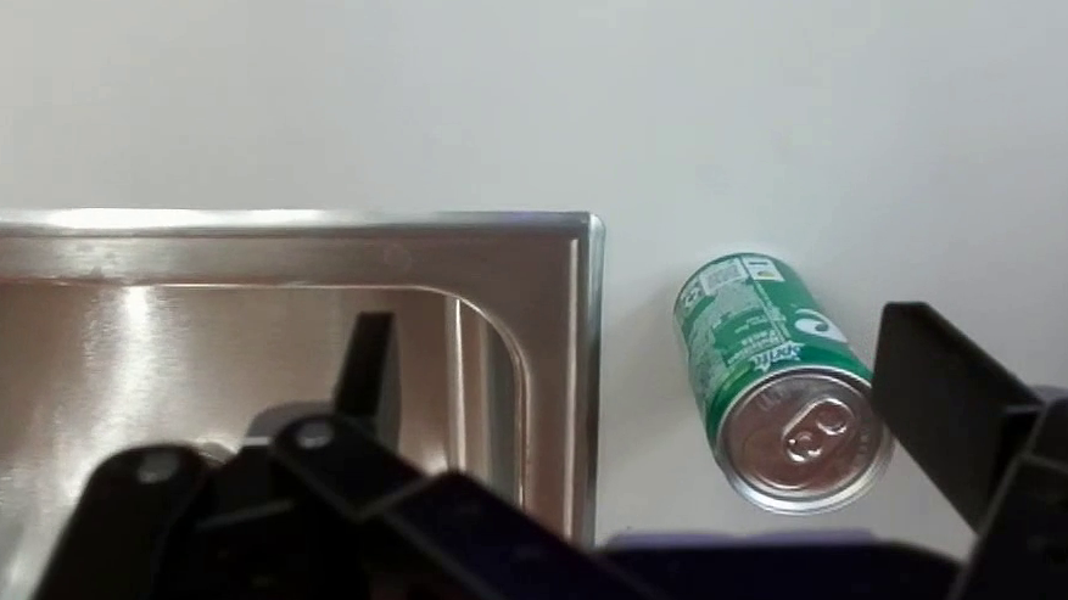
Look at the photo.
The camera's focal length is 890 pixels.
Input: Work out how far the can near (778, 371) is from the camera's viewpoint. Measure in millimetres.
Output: 276 mm
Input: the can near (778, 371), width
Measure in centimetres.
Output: 5.2 cm
